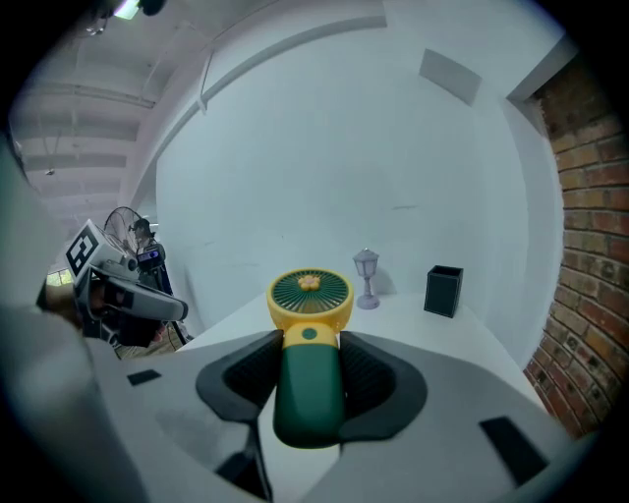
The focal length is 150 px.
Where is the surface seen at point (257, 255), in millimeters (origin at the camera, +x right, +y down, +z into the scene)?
(-266, 9, 675)

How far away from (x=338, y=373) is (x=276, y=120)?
0.813 metres

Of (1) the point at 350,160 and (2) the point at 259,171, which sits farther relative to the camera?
(2) the point at 259,171

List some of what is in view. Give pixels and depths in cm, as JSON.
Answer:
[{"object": "fan", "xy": [309, 294], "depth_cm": 11.7}]

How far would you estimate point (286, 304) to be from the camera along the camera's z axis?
0.109 meters

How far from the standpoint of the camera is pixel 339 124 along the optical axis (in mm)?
445

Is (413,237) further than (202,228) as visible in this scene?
No

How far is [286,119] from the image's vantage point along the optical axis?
498mm

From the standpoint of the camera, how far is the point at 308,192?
538mm

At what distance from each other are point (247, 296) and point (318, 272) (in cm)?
75.8

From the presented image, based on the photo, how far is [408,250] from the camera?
18.01 inches

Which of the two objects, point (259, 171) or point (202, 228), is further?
point (202, 228)

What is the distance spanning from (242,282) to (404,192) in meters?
0.840

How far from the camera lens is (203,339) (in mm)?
353

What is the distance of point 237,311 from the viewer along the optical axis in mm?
516

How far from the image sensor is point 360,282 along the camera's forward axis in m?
0.537

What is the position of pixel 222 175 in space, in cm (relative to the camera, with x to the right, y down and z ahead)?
(-48.7, -41.8, 66.1)

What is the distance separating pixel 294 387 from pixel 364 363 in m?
0.042
